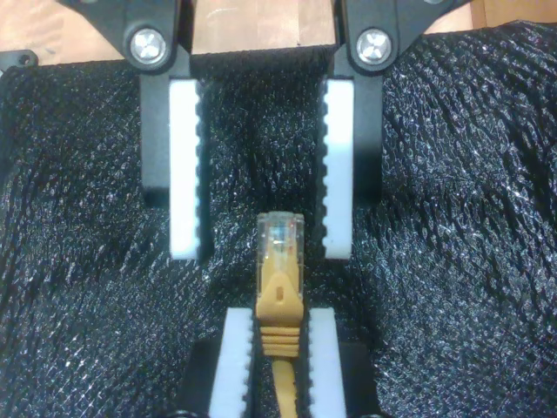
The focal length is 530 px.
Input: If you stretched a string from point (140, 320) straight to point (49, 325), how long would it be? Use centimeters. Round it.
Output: 7 cm
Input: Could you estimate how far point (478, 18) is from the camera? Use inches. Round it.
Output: 22 in
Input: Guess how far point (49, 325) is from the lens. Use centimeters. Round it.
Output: 43 cm
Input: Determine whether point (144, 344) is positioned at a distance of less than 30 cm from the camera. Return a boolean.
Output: false
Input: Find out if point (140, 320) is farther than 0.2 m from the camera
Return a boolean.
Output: true
